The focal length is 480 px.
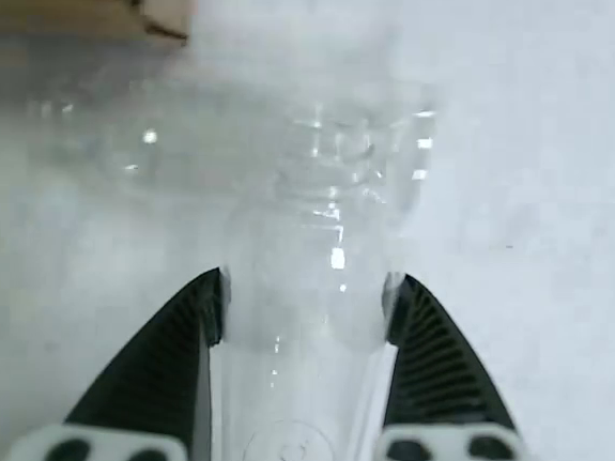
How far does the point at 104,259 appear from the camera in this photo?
17.6cm

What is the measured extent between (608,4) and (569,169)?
0.052 metres

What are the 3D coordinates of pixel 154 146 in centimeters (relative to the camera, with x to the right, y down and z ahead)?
(-5.3, -2.9, 16.7)

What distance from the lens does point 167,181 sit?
0.170m

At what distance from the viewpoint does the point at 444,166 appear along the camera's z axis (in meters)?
0.162

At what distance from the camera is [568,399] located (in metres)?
0.185

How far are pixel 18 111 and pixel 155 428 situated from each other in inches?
5.13

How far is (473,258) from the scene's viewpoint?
0.557 ft

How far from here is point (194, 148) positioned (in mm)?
167

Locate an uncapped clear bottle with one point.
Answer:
(311, 228)

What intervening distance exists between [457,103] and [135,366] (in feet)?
0.406

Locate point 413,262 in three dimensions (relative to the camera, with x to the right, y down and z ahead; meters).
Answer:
(0.038, 0.011, 0.170)

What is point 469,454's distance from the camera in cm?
7.3

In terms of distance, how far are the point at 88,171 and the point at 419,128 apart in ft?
0.376

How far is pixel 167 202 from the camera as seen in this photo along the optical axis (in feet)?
0.563
